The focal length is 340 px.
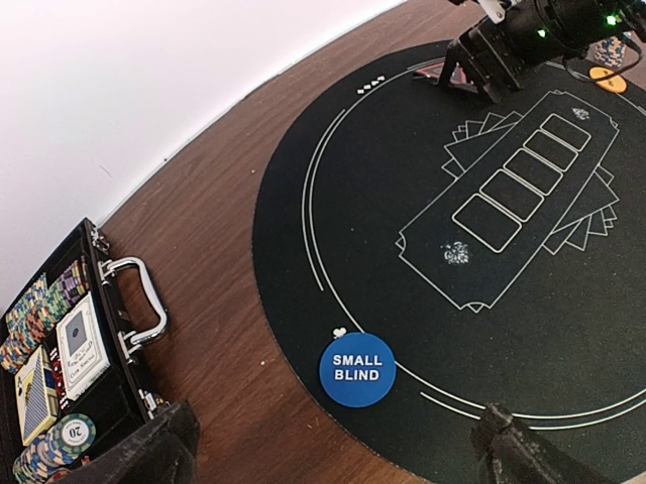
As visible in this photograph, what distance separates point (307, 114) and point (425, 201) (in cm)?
17.5

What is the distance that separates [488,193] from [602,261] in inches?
4.13

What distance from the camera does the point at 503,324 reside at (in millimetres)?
197

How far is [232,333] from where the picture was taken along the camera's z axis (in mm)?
245

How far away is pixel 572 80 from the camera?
0.948 ft

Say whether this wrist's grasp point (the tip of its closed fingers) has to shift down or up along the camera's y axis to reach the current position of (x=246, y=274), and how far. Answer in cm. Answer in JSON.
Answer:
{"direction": "up", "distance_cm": 3.5}

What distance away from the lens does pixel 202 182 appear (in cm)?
34.1

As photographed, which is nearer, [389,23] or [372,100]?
[372,100]

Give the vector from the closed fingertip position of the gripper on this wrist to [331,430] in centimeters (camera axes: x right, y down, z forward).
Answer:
(-0.2, 5.8, 10.1)

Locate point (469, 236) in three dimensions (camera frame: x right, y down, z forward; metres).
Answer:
(0.100, -0.012, 0.233)

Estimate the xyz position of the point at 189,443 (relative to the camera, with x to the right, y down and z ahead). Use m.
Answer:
(-0.044, 0.059, 0.088)

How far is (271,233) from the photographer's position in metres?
0.279

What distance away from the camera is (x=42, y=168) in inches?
11.23

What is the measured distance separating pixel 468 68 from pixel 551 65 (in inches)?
6.40

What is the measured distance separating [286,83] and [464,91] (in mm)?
223

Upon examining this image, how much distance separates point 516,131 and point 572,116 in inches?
2.95

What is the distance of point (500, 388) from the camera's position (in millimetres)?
178

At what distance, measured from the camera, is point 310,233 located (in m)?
0.269

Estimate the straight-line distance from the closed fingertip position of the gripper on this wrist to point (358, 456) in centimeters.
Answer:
11.5

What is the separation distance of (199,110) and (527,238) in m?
0.403

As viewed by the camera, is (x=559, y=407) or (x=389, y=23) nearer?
(x=559, y=407)

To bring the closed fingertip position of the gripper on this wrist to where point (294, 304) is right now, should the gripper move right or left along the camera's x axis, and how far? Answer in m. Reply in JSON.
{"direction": "left", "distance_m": 0.028}

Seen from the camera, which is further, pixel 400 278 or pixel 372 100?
pixel 372 100

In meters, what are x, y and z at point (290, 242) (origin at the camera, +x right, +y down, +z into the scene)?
(-0.034, -0.008, 0.270)

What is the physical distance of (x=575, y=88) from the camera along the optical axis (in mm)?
282

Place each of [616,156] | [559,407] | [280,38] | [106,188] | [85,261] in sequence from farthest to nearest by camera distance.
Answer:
1. [280,38]
2. [106,188]
3. [85,261]
4. [616,156]
5. [559,407]

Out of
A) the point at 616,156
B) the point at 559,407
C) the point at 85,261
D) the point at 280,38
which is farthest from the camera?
the point at 280,38
